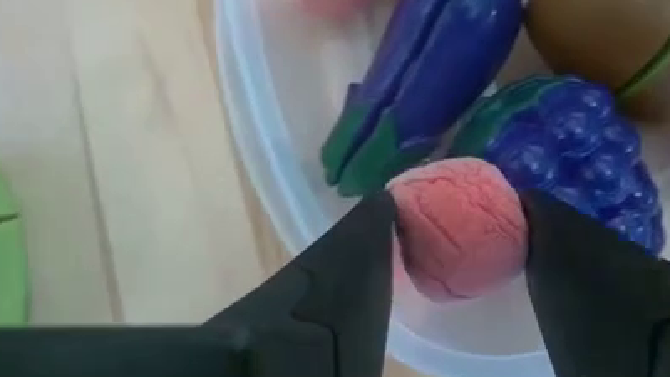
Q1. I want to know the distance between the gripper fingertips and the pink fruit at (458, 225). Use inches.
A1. About 0.5 in from the pink fruit at (458, 225).

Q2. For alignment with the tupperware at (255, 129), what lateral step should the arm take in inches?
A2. From here, 2.3 in left.

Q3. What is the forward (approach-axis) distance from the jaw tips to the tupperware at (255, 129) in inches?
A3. Something like 2.7 in.

